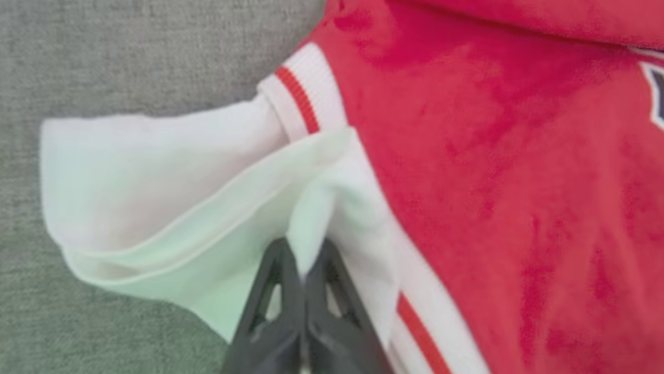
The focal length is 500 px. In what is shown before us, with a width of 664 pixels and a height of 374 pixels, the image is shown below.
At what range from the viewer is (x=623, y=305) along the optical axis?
0.424 ft

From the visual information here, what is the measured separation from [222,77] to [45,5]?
0.159 feet

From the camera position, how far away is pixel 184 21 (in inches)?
5.10

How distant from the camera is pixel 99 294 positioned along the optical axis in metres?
0.117

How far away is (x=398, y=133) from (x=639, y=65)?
0.075 m

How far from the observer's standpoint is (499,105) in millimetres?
136

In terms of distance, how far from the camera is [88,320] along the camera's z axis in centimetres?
11.6

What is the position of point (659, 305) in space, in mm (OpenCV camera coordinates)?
(84, 30, 132)

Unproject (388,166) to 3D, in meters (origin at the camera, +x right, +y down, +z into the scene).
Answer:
(0.014, -0.005, 0.124)

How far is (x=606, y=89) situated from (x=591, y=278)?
5.2 cm

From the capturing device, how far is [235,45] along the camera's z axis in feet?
0.432

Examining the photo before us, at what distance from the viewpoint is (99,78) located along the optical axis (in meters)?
0.123

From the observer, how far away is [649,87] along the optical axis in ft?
0.468

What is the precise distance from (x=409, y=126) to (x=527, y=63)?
4.0 cm
